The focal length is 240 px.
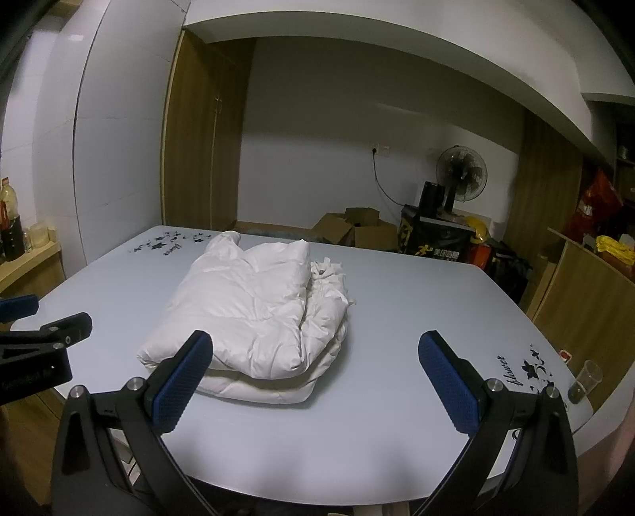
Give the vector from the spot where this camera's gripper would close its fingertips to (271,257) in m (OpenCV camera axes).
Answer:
(-0.089, -0.044, 0.373)

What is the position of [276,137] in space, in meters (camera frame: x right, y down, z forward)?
(-0.294, -0.994, 1.762)

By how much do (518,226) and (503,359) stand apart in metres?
2.208

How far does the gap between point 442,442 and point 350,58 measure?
7.504 ft

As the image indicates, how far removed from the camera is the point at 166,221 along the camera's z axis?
3.454 feet

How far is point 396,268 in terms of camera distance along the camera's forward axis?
79.4 centimetres

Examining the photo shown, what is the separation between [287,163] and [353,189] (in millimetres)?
582

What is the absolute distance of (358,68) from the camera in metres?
1.494

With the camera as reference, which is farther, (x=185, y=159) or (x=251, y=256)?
(x=185, y=159)

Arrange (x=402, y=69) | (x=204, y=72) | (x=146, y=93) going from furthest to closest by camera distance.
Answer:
(x=402, y=69) → (x=204, y=72) → (x=146, y=93)

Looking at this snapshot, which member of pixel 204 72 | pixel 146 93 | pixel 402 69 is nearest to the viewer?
pixel 146 93

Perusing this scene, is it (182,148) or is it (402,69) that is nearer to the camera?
(182,148)

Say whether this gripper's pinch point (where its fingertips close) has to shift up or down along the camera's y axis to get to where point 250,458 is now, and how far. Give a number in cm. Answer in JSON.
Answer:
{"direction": "down", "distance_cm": 18.1}

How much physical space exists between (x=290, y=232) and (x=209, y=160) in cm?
96.8

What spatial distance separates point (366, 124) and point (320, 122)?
1.221 ft

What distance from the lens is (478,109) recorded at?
1533mm

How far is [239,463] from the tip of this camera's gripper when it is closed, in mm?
209

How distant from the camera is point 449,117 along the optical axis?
5.274ft

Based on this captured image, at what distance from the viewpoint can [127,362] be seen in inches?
10.35

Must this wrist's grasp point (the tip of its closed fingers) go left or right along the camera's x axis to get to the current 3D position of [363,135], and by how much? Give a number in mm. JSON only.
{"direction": "right", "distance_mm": 403}

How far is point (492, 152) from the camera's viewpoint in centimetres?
168.4

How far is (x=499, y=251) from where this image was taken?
68.09 inches

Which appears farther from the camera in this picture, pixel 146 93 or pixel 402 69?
pixel 402 69

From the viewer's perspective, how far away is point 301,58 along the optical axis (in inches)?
58.01

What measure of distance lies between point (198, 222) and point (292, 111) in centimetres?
114.0

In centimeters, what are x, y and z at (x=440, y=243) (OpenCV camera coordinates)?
(99.9, -13.9, 171.8)

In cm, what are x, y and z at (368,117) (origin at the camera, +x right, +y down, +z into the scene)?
(44.9, -115.8, 167.5)
